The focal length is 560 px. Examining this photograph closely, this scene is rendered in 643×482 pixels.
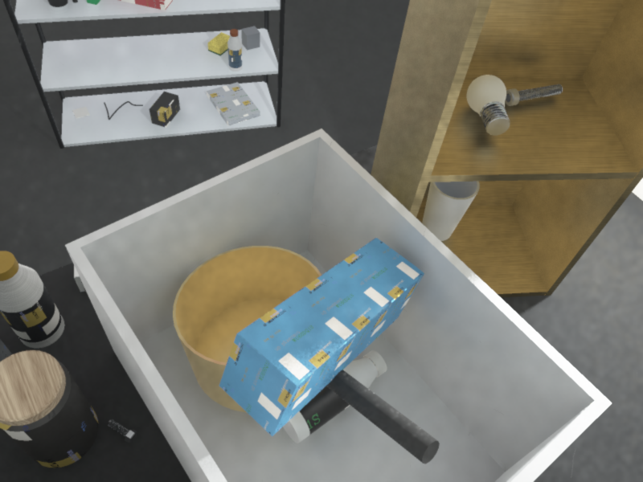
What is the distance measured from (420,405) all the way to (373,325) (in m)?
0.209

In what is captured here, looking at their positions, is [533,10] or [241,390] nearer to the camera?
[241,390]

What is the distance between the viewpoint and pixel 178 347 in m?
0.699

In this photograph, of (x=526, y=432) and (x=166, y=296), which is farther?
(x=166, y=296)

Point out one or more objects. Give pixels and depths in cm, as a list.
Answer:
- cup (448,207): 76.0 cm
- bolt (123,430): 62.5 cm
- bulb (489,103): 59.9 cm
- box (317,333): 46.8 cm

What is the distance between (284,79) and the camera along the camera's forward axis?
2.548 metres

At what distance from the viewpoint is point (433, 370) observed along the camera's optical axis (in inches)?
26.33

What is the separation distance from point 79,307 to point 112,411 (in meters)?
0.153

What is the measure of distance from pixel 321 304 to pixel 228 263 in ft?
0.709

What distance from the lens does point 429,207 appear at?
78.8 centimetres

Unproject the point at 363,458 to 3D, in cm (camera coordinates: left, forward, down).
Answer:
(-4.8, 63.7, 24.7)

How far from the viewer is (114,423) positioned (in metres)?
0.630

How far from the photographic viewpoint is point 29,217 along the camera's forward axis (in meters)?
1.957

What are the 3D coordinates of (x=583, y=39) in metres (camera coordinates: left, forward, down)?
(-0.304, 0.651, -0.234)

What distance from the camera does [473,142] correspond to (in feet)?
1.989

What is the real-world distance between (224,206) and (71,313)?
10.70 inches

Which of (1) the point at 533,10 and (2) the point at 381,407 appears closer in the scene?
(2) the point at 381,407

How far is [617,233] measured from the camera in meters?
0.884
